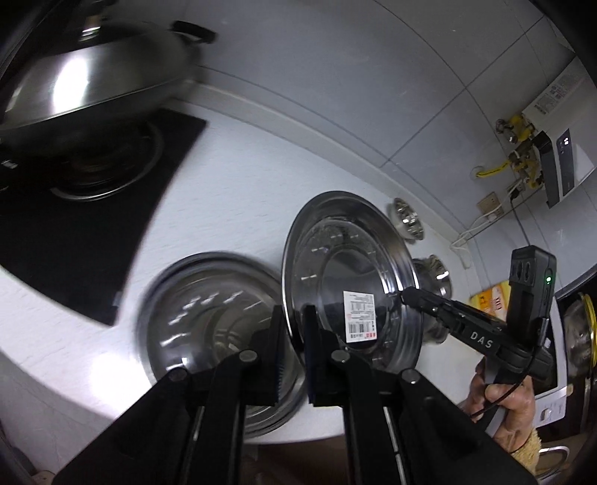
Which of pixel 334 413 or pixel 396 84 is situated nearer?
pixel 334 413

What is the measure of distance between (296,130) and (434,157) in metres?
0.35

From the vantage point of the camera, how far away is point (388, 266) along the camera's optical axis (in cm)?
22.7

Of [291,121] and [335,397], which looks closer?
[335,397]

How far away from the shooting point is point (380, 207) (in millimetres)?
519

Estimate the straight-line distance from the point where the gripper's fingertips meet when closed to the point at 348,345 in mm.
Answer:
77

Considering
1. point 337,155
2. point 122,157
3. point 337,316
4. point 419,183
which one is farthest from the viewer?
point 419,183

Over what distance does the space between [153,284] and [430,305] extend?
28.0cm

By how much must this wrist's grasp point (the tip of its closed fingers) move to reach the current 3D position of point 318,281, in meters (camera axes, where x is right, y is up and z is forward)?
(0.018, 0.010, 0.053)

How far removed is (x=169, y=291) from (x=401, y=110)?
1.717 ft

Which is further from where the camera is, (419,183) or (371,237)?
(419,183)

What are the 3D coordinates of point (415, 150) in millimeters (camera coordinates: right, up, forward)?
(291, 245, 464)

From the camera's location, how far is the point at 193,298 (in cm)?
21.4

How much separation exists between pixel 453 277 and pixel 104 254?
82.8cm

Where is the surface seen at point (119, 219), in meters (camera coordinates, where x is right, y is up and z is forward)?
(-0.203, 0.036, 0.204)

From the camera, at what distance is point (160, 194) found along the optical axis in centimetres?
24.8

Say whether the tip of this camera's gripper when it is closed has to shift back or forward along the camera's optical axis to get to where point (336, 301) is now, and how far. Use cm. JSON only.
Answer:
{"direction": "forward", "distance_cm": 5.7}

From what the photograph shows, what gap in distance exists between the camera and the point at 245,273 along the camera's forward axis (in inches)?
10.09

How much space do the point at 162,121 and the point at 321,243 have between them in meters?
0.35

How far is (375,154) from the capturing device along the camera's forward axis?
489 mm

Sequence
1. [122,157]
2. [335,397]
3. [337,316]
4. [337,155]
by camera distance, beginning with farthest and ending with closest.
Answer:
[337,155] → [122,157] → [337,316] → [335,397]

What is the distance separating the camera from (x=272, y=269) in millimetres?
284

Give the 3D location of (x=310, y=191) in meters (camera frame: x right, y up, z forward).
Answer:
(0.026, 0.108, 0.405)

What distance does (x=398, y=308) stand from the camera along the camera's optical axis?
8.50 inches

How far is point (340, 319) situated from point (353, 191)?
37.2 cm

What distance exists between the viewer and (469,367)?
0.45 m

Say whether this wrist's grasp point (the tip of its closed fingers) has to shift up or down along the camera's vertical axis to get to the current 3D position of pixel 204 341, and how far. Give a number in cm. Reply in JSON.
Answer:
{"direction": "down", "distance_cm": 5.5}
